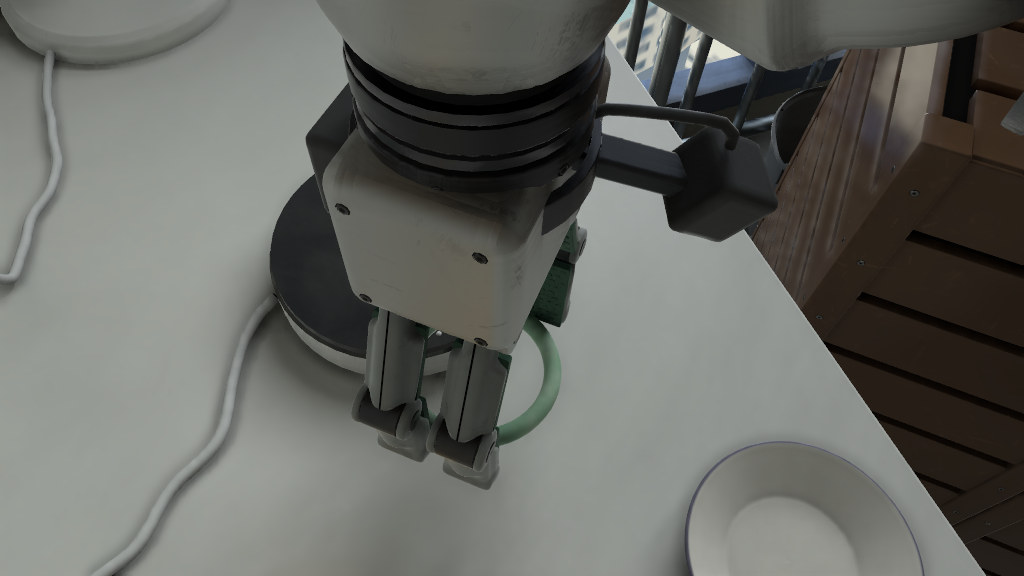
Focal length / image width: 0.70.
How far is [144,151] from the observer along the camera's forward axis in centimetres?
48.3

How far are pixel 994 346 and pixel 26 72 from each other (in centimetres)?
73.5

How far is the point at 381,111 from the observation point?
6.45 inches

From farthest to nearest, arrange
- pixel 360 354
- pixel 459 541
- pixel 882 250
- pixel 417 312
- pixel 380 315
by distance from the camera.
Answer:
pixel 882 250 → pixel 360 354 → pixel 459 541 → pixel 380 315 → pixel 417 312

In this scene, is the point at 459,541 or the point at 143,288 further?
the point at 143,288

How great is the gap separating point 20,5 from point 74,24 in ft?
0.16

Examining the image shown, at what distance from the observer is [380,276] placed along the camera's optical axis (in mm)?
204

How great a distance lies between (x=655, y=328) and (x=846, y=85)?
567 mm

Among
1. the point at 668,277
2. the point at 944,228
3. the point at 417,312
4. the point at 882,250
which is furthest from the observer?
the point at 882,250

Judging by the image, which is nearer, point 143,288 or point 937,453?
point 143,288

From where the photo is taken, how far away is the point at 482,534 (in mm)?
356

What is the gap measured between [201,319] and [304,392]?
7.9 centimetres

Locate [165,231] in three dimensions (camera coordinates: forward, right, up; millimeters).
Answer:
(448, -214, 35)

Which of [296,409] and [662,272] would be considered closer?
[296,409]

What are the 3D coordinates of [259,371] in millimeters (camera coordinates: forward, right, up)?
(399, -139, -46)

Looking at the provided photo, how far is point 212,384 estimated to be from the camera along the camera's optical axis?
1.294 ft

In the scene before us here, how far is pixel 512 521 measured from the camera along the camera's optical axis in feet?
1.18

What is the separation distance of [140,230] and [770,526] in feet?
1.31

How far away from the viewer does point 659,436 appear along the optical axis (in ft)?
1.27

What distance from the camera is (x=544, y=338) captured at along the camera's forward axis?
32.9cm

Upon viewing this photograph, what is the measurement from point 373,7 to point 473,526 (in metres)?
0.28

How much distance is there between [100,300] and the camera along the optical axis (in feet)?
1.38

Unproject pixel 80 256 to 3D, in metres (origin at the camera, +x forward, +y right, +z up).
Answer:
(0.436, -0.260, 0.019)
